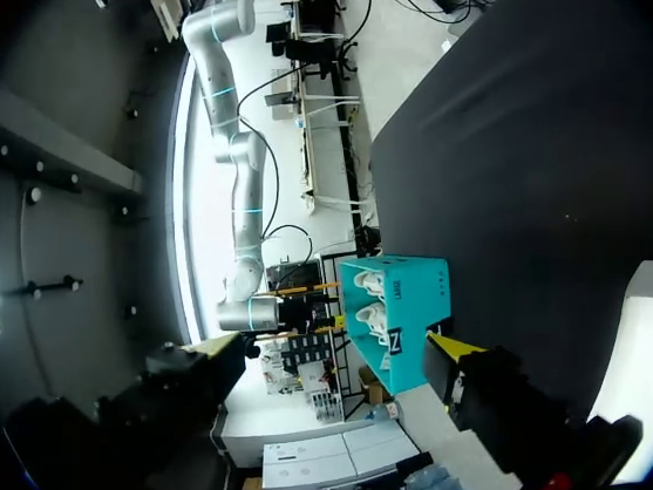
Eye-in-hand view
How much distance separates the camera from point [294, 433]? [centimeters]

roughly 259.9 centimeters

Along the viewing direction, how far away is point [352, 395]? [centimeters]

roughly 332.0 centimeters

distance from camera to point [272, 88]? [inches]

roughly 115.7 inches

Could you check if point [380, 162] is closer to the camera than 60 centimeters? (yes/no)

no

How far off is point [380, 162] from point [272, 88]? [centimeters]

roughly 306.5 centimeters

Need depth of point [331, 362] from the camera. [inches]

roughly 116.3 inches

